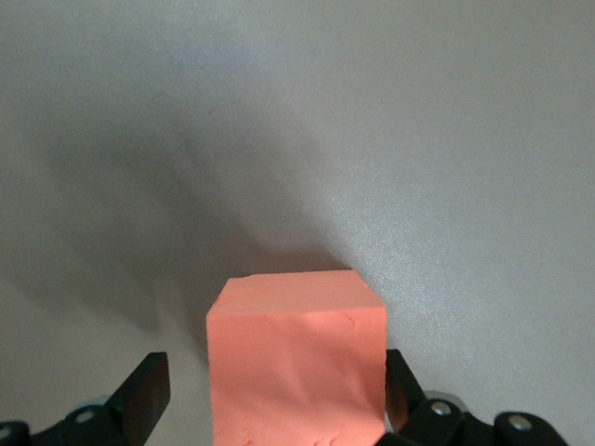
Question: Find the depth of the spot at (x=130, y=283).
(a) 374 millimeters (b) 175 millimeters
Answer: (b) 175 millimeters

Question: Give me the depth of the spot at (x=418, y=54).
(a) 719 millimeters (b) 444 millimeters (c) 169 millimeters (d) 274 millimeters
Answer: (c) 169 millimeters

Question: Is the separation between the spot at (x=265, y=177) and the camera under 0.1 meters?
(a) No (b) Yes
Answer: (a) No

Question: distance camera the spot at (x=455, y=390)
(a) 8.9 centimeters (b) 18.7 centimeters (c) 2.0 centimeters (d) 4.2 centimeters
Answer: (b) 18.7 centimeters

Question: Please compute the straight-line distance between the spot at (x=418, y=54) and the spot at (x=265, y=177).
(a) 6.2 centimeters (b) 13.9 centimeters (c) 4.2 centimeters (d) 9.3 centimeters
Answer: (d) 9.3 centimeters

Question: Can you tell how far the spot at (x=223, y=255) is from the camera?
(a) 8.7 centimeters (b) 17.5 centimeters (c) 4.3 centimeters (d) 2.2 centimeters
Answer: (b) 17.5 centimeters

